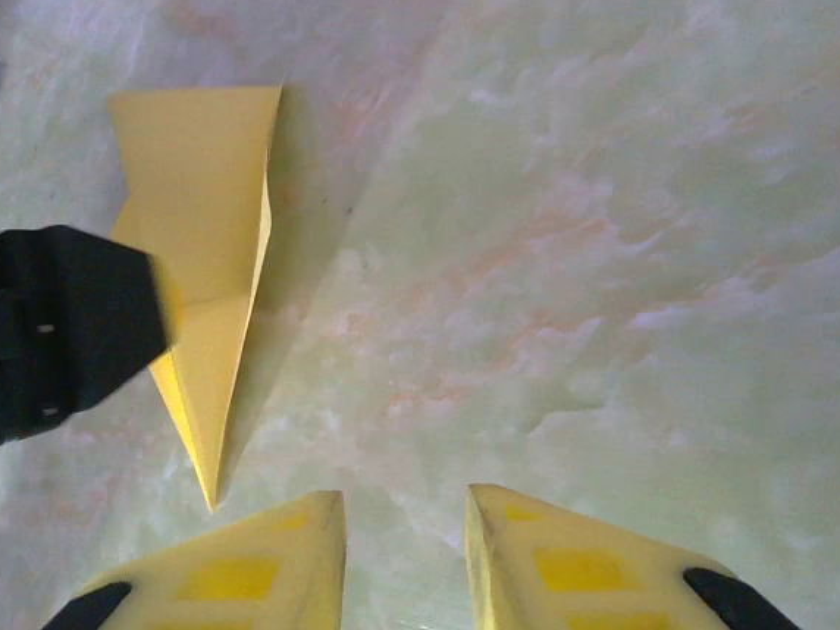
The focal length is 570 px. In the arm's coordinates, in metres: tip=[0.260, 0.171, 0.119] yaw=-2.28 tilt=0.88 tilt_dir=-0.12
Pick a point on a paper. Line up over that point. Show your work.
Paper: pixel (194, 143)
Where the gripper would land: (599, 475)
Error right in the image ≈ -0.160 m
Error up in the image ≈ 0.153 m
Image right, in the arm's axes = (cos(yaw), sin(yaw)) = (cos(-2.28), sin(-2.28)) = (-0.651, -0.759)
Image up, in the arm's axes = (-sin(yaw), cos(yaw)) = (0.759, -0.651)
Move = error right * image right + error up * image up = -0.160 * (-0.651, -0.759) + 0.153 * (0.759, -0.651) = (0.220, 0.022) m
New position = tip + move = (0.260, 0.171) + (0.220, 0.022) = (0.480, 0.193) m
Distance to move = sqrt(0.220^2 + 0.022^2) = 0.221 m
Lined up before moving (within 0.02 m)? 0.221 >= 0.02, so no
